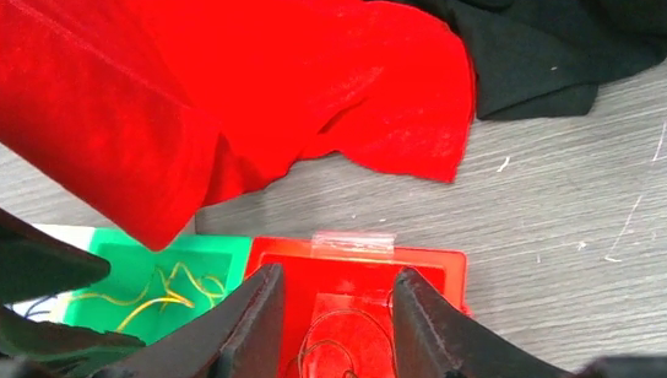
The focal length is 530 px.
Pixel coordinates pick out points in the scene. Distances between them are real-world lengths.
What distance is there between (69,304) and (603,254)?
0.325 meters

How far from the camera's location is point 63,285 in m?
0.273

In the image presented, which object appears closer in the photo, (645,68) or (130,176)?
(130,176)

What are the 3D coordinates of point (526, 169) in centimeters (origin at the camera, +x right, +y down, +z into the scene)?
(12.5, -1.2, 34.0)

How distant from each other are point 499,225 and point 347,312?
0.365ft

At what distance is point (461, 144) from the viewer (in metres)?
0.359

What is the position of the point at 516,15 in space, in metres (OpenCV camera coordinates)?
(0.130, -0.123, 0.377)

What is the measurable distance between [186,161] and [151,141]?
0.023m

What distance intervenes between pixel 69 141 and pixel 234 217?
201mm

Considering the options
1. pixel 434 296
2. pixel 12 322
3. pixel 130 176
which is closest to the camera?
pixel 434 296

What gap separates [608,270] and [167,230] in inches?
9.61

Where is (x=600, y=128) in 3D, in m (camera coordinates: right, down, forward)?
(0.170, -0.038, 0.334)

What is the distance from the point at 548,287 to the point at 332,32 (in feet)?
0.791

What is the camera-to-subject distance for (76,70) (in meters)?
0.211

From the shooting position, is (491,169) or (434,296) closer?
(434,296)

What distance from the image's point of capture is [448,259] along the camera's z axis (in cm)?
25.4

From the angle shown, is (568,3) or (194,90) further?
(194,90)

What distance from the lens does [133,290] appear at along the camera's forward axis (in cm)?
36.1

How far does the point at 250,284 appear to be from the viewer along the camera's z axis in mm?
125

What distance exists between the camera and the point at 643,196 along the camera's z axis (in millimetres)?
307

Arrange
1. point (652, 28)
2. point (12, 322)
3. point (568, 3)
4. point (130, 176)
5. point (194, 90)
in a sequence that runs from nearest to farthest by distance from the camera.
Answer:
point (12, 322), point (130, 176), point (652, 28), point (568, 3), point (194, 90)

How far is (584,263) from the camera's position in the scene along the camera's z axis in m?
0.303

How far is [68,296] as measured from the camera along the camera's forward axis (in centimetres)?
33.4
